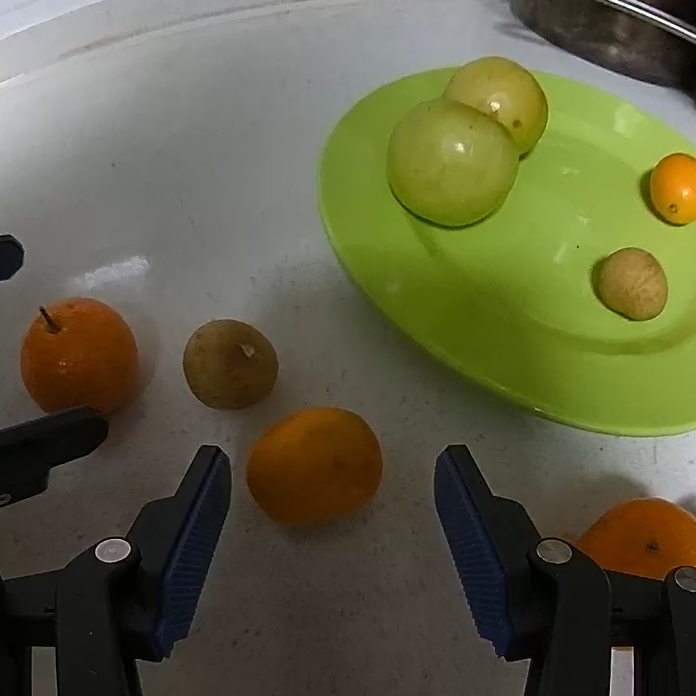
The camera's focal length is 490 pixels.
**Question:** If you swept your gaze across the photo from one side edge to the other, which edge, left or right, should you start from to reach the tan round fruit located at column 230, row 363 as late as possible?
**Answer:** Right

**Question:** Tallying items from right to left across the image, does the tan round fruit located at column 230, row 363 get tallied before the small tan fruit located at column 633, row 284?
**Answer:** No

**Question:** To drag the small tan fruit located at column 633, row 284 toward the centre of the photo, which way should it be pulled, right or left?
**Answer:** Left

